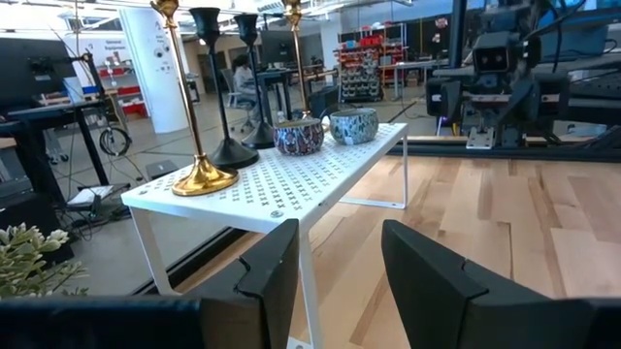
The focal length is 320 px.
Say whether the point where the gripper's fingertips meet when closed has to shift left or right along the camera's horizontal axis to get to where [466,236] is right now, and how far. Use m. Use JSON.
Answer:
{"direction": "right", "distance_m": 0.178}

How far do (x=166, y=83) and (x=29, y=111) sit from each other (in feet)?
6.42

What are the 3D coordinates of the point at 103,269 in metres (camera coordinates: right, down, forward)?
(-1.196, 0.523, 1.763)

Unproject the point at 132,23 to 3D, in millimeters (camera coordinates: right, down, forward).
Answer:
(-2026, -1723, 3464)

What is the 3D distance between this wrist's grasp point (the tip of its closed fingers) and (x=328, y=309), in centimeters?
23.8

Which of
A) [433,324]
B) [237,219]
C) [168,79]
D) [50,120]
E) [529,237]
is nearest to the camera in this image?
[433,324]

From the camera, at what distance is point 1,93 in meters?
1.75

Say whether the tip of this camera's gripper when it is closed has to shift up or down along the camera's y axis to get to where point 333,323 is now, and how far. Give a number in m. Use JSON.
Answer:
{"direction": "down", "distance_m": 0.122}

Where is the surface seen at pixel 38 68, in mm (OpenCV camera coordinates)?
(-1679, -668, 1889)

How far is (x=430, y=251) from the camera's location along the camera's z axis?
0.259ft

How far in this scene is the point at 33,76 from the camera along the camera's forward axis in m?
1.87

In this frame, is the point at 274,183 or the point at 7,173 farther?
the point at 7,173

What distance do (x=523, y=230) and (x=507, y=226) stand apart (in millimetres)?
17

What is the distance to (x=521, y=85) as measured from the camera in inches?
17.80

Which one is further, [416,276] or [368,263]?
[368,263]

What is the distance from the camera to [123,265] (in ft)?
5.80

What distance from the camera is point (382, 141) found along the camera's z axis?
1.352 ft

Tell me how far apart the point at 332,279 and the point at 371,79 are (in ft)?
12.39

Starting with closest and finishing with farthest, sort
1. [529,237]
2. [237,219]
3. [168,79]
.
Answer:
[237,219] → [529,237] → [168,79]

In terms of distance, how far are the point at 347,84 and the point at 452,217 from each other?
366.5cm

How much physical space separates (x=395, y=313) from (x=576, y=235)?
239mm

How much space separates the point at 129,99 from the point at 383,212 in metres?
4.34

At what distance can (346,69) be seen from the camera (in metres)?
3.83

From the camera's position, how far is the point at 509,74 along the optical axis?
44.7 cm

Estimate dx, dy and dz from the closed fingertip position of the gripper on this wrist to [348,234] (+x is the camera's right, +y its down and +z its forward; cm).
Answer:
(3.8, 5.8, 32.2)

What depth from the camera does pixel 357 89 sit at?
388.2cm
